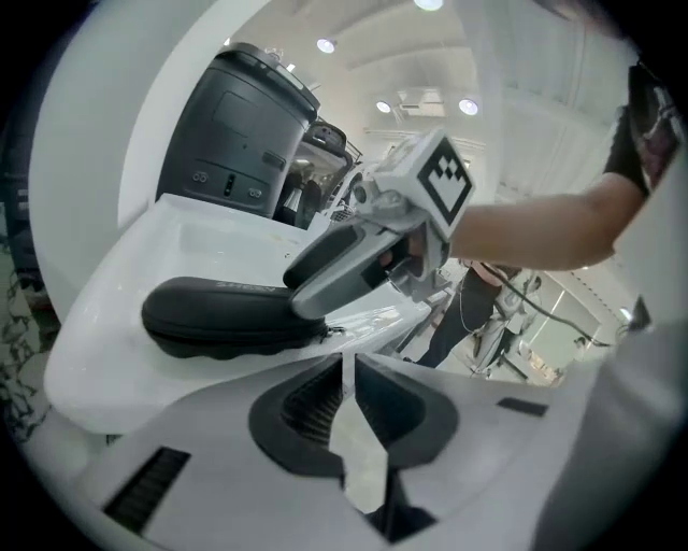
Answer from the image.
**Question:** How far away does the spot at (398, 280) sit from the point where this was shot? Reply in plain English.
**Answer:** The photo places the spot at (398, 280) at a depth of 6.5 inches.

**Question:** Find any case. Give the pixel, then the depth in inches. If something is missing from the image, reply "null".
**Answer:** (214, 315), 3.3 inches

